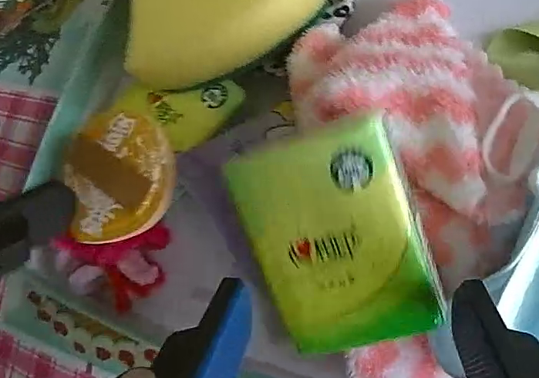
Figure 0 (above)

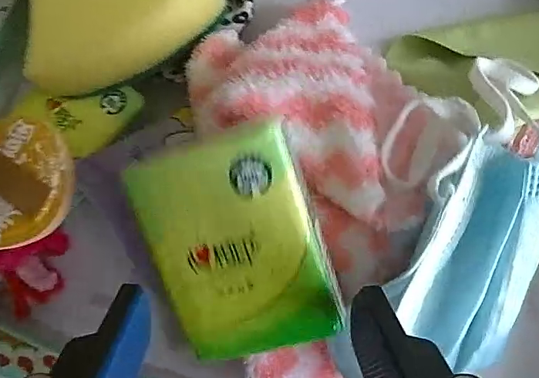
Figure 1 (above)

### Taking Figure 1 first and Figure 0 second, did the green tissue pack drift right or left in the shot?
right

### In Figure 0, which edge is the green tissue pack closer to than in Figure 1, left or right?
right

